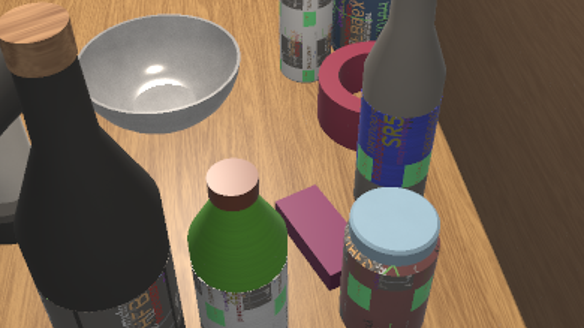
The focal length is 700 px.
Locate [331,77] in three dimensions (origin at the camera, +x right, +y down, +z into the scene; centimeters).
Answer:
(3.6, -8.2, 66.1)

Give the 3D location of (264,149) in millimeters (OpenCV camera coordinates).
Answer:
(-27, -14, 661)

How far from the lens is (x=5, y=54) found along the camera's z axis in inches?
10.90

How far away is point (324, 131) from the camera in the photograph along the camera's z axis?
2.221ft

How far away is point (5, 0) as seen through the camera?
85.1cm

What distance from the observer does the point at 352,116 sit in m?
0.632

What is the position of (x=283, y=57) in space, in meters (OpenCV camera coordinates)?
(-0.009, -0.109, 0.718)

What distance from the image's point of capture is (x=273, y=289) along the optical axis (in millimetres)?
439

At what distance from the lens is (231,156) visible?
0.654 metres

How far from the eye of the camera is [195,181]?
63.1 centimetres

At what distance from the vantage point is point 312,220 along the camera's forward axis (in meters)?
0.572

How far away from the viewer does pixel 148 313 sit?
38.1 cm
